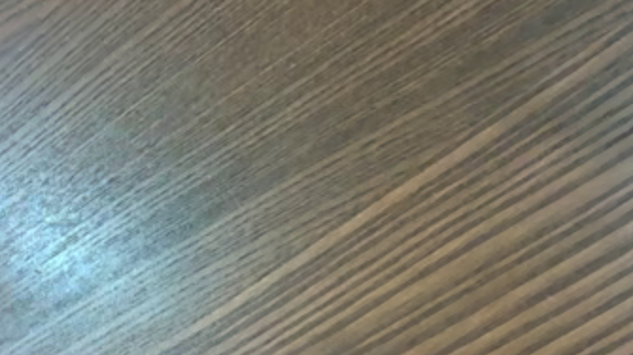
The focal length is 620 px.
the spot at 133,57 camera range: 0.22m
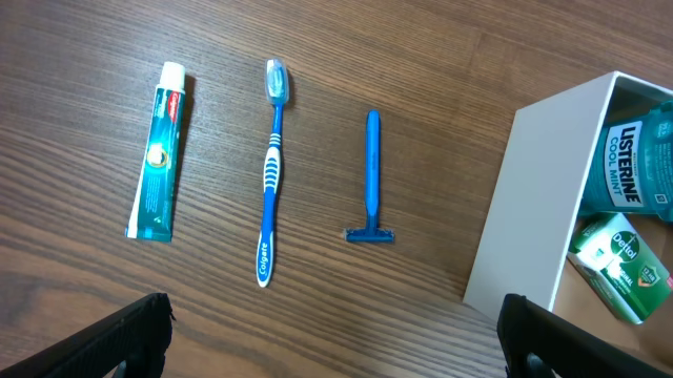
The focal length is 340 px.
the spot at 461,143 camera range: 0.31m
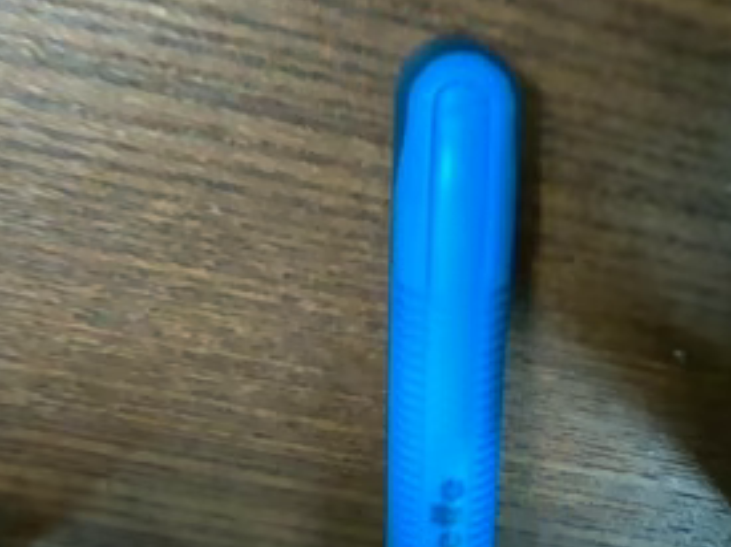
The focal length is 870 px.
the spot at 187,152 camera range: 0.08m
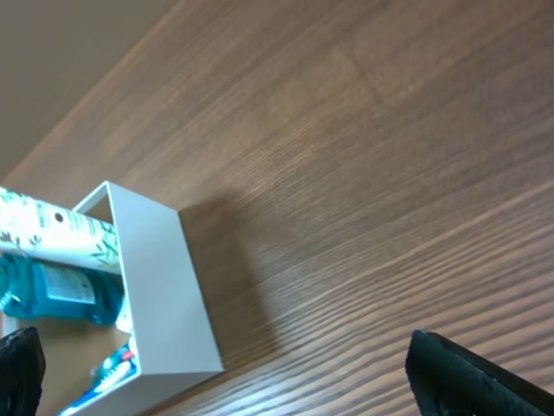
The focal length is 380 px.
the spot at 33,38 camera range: 0.52m
